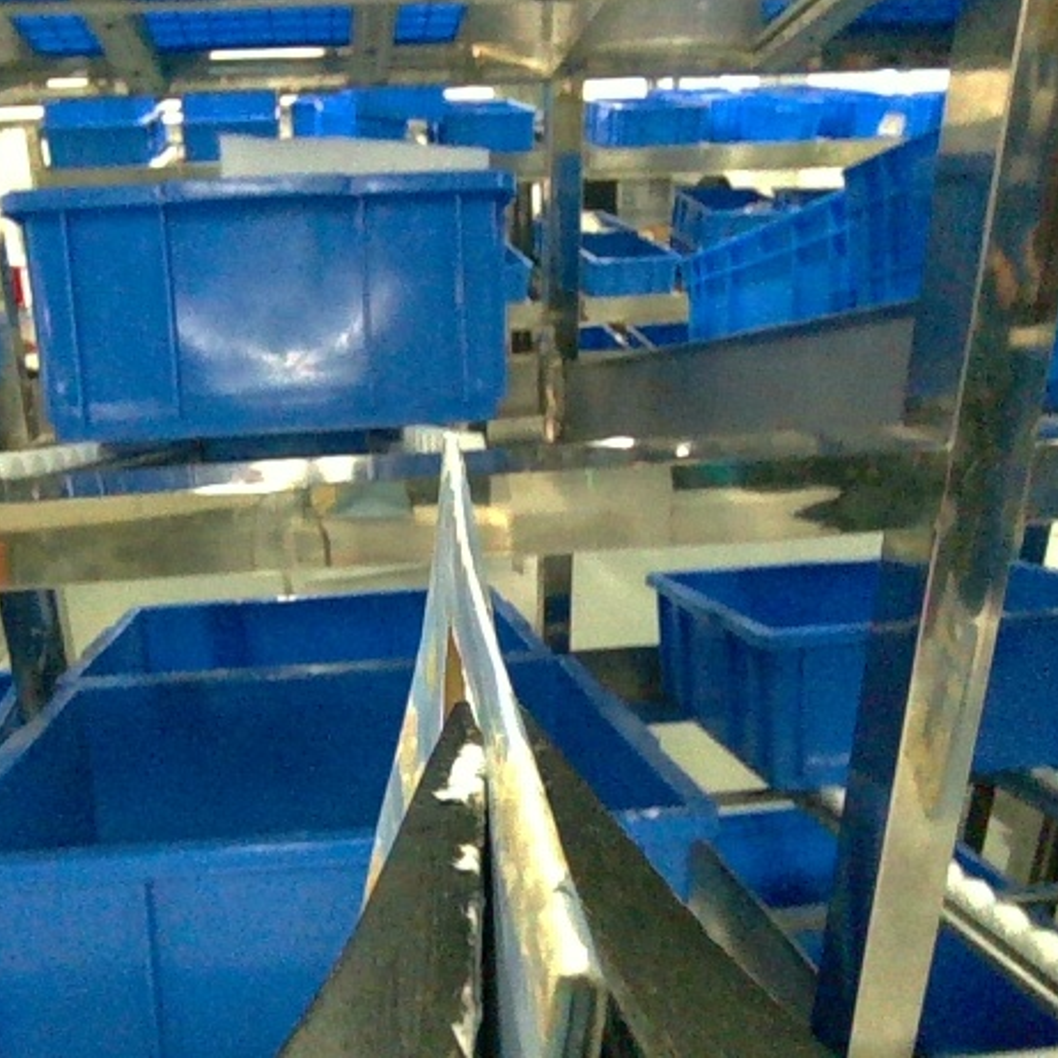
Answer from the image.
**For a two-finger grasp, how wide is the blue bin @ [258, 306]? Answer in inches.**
Something like 6.7 inches.

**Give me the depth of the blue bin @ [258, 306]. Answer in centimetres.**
The depth is 63.9 centimetres.

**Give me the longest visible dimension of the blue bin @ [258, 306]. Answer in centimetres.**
About 32.2 centimetres, I think.

